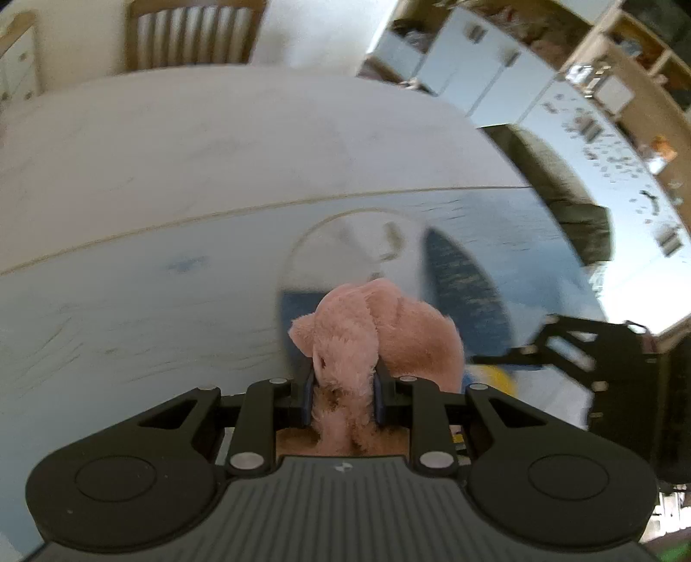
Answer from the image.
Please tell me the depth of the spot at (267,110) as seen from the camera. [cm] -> It's roughly 35.7 cm from the lens.
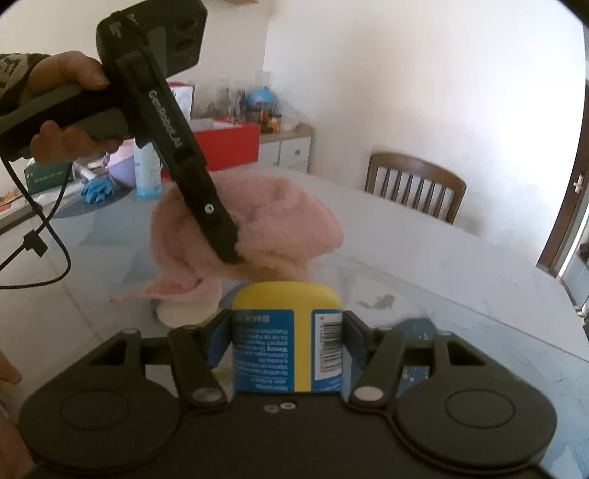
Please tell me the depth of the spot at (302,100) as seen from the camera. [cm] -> It's roughly 121.3 cm from the lens.
